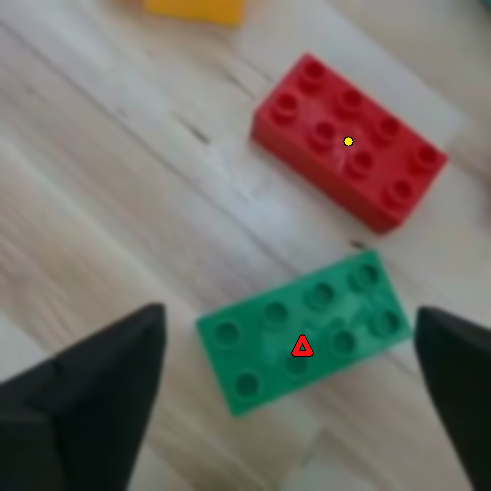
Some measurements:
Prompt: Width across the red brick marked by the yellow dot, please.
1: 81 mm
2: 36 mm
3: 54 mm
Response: 2: 36 mm

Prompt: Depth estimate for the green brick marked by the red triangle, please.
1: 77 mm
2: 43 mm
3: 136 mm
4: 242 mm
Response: 3: 136 mm

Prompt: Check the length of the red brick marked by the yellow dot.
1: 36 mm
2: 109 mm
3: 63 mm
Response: 3: 63 mm

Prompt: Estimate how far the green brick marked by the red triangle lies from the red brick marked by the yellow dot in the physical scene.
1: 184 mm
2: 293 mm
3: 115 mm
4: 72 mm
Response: 4: 72 mm

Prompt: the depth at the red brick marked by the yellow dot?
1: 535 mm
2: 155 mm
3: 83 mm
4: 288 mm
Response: 2: 155 mm

